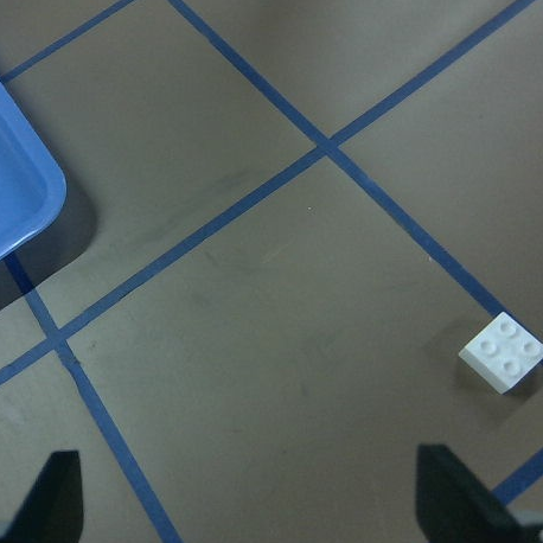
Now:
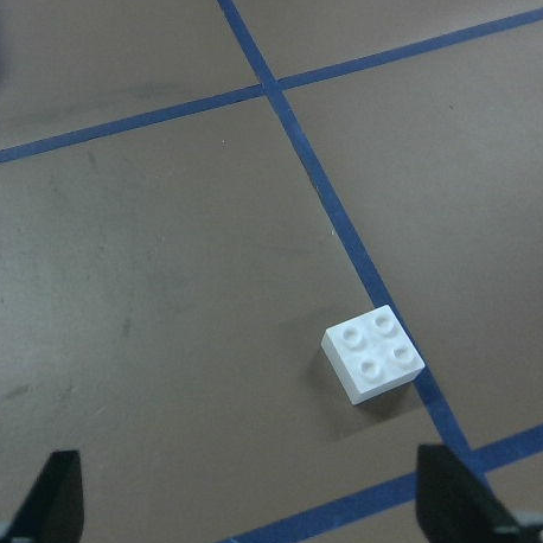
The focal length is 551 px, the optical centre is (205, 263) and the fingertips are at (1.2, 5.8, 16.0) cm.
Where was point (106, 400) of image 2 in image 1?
[315, 451]
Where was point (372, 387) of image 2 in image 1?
[517, 380]
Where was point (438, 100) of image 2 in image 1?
[467, 113]
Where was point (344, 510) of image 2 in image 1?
[525, 475]
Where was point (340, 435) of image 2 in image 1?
[501, 420]
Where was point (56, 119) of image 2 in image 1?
[165, 232]
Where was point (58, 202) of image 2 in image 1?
[200, 304]
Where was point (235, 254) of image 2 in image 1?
[361, 302]
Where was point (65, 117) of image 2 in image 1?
[172, 228]
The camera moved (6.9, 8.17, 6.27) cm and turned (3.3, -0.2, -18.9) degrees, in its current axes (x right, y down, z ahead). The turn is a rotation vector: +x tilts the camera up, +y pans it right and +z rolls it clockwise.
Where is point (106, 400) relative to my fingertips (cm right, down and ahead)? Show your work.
In image 1: (315, 451)
Lens distortion: small
Without the rotation = (315, 451) rotated by (-3.3, 0.2, 18.9) degrees = (246, 513)
Disparity in x = 246 - 106 = 140 px
Pixels from centre = 246 - 205 = 41 px
Depth = (focal length · move right - pixels from centre · move ahead) / disparity = (551 · 6.9 - 41 · 6.27) / 140 = (3801.9 - 257.07) / 140 = 3544.83 / 140 = 25.3 cm
Right of the camera = (x - centre x) · depth / focal length = (106 - 205) · 25.3 / 551 = -4.5 cm
Down from the camera = (y - centre y) · depth / focal length = (400 - 263) · 25.3 / 551 = 6.3 cm
From the fingertips = (right, down, depth) - fingertips = (-4.5, 6.3, 25.3) - (1.2, 5.8, 16.0) = (-5.7, 0.5, 9.3) cm
Between the fingers? no
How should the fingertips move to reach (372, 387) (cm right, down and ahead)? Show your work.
In image 1: (517, 380)
Lens distortion: small
Without the rotation = (517, 380) rotated by (-3.3, 0.2, 18.9) degrees = (464, 511)
Disparity in y = 511 - 387 = 124 px
Pixels from centre = 511 - 263 = 248 px
Depth = (focal length · move down - pixels from centre · move ahead) / disparity = (551 · 8.17 - 248 · 6.27) / 124 = (4501.67 - 1554.96) / 124 = 2946.71 / 124 = 23.8 cm
Right of the camera = (x - centre x) · depth / focal length = (372 - 205) · 23.8 / 551 = 7.2 cm
Down from the camera = (y - centre y) · depth / focal length = (387 - 263) · 23.8 / 551 = 5.4 cm
From the fingertips = (right, down, depth) - fingertips = (7.2, 5.4, 23.8) - (1.2, 5.8, 16.0) = (6.0, -0.4, 7.8) cm
Between the fingers? no
